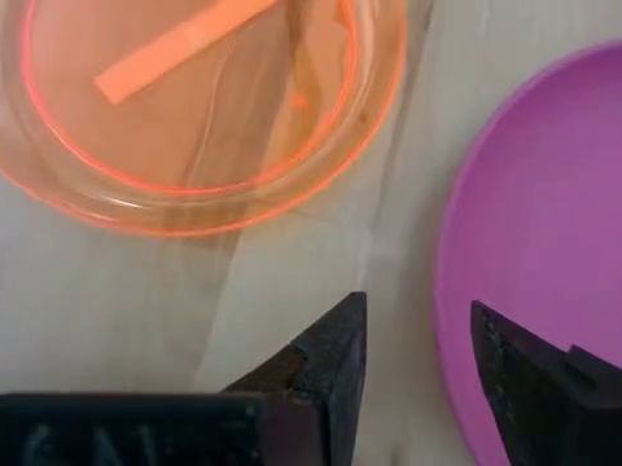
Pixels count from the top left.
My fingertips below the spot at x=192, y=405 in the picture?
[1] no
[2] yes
1
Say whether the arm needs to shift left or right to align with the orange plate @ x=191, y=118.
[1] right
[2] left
2
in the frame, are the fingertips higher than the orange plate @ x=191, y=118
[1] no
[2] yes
1
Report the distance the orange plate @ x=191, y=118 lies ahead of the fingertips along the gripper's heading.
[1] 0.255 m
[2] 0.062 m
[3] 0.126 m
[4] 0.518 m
2
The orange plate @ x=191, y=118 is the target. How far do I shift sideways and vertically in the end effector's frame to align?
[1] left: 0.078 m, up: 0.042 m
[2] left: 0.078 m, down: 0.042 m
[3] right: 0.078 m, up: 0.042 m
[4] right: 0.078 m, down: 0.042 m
1
